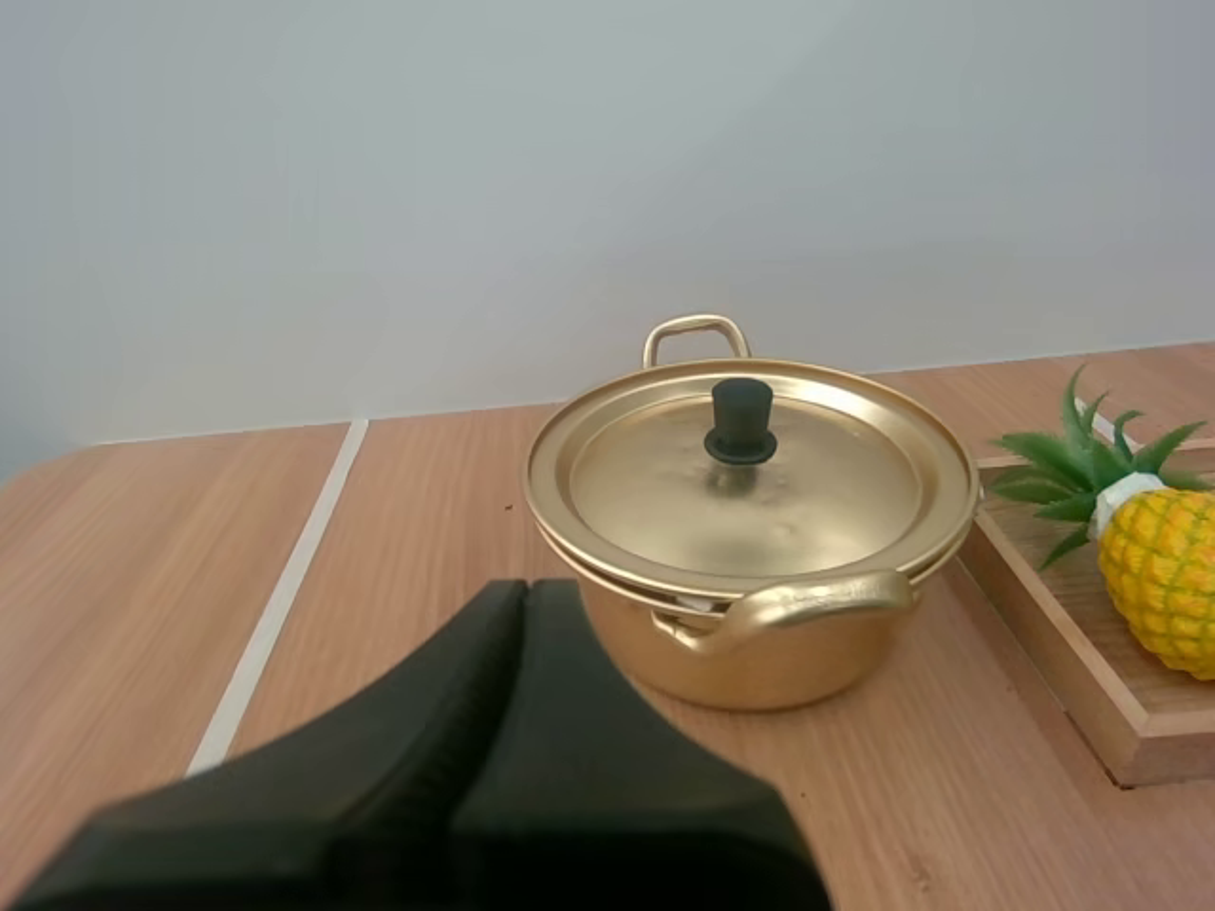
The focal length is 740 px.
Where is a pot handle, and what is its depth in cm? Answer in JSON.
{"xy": [783, 606], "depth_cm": 20.3}
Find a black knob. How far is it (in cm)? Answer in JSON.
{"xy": [741, 437], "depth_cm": 28.0}
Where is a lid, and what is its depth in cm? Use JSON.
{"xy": [735, 475], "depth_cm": 27.7}
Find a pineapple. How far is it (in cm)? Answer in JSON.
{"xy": [1145, 511], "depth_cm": 26.4}
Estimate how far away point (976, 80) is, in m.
0.413
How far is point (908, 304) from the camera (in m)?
0.483
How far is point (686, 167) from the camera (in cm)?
42.9
